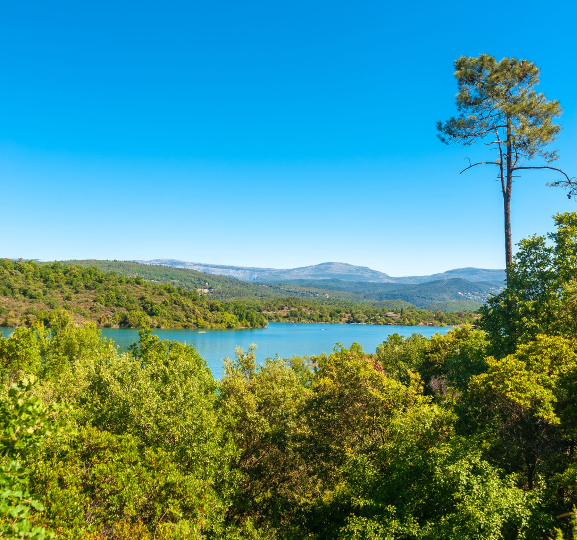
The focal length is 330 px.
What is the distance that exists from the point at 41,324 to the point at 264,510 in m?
36.0

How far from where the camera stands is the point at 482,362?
658 inches

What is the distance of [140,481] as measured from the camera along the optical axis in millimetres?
9984

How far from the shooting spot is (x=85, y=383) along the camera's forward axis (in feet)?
56.6

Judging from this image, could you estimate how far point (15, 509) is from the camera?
390cm

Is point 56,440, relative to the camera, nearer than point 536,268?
Yes

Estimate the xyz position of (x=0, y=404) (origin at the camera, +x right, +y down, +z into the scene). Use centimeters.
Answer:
(-420, 196, 484)

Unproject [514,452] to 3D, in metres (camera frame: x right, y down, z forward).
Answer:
(7.65, 6.17, 11.20)

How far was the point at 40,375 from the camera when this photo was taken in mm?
28641

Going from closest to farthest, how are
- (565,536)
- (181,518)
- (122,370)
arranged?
(565,536) → (181,518) → (122,370)

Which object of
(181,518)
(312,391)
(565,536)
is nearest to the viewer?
(565,536)

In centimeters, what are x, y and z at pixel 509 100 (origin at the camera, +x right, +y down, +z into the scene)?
(1114, -851, 1669)

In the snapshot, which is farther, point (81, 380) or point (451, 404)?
point (81, 380)

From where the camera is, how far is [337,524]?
12141mm

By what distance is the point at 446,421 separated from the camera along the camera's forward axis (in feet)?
39.7

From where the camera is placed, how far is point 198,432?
42.2 ft

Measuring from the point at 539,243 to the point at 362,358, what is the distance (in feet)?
64.6

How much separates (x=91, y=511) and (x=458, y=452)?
1042 centimetres

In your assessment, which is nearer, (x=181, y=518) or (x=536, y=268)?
(x=181, y=518)

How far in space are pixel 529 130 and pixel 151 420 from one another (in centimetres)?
2181

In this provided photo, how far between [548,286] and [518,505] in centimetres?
1070

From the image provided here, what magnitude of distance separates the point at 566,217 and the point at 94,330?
4876 centimetres

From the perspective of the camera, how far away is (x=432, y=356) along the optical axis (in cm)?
3694
